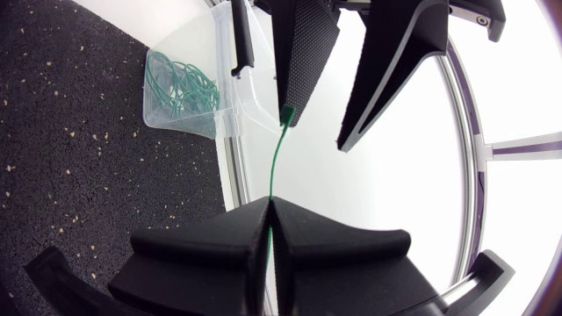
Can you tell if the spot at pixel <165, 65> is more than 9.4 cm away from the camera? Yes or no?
yes

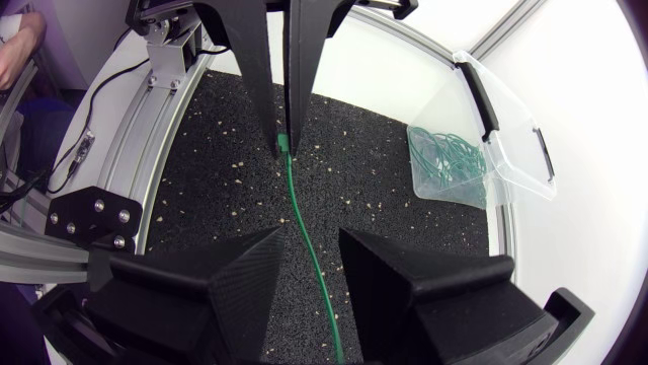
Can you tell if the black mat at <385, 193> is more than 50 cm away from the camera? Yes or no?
no

